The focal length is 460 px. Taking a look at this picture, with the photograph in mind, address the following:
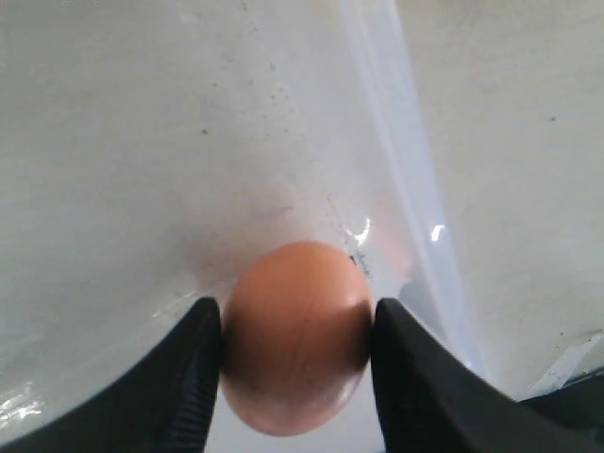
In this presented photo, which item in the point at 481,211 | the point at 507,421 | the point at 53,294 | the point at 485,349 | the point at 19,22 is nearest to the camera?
the point at 507,421

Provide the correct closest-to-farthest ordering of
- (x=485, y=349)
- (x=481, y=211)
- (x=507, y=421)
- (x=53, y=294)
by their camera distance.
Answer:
(x=507, y=421) → (x=53, y=294) → (x=481, y=211) → (x=485, y=349)

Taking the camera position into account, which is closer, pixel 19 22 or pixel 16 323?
pixel 19 22

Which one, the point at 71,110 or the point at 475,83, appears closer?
the point at 71,110

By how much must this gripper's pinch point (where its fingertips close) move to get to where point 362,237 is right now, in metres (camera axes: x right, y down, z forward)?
(0.021, -0.022, 0.034)

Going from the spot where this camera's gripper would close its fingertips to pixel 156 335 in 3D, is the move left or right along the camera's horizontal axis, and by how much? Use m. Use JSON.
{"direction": "left", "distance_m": 0.045}

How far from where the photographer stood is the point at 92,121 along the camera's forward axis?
108mm

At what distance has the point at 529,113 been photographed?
149 millimetres

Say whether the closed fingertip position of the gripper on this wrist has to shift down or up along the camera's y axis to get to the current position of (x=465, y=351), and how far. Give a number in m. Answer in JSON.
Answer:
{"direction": "down", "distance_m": 0.032}

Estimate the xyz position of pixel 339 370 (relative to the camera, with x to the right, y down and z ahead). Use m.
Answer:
(0.009, 0.038, 0.108)

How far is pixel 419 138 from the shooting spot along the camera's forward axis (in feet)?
0.461

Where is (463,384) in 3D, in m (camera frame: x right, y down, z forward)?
(0.028, 0.030, 0.080)

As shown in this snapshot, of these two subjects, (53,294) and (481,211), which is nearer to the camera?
(53,294)

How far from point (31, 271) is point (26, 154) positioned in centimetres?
3.2

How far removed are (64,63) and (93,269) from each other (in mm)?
55

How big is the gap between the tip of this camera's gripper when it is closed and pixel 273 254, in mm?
21

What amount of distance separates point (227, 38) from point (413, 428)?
8.8 centimetres

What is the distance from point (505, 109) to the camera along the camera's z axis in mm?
145

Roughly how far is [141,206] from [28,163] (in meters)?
0.027

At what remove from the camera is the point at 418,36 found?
0.406ft

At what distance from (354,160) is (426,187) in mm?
29

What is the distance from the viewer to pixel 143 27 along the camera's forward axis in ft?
0.325

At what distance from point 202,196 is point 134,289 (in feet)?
0.114

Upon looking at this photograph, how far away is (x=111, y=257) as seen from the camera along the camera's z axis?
5.00 inches

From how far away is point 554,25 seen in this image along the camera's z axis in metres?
0.136

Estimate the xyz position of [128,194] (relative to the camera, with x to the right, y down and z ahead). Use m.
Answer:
(-0.044, -0.003, 0.120)

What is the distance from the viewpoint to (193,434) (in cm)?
6.7
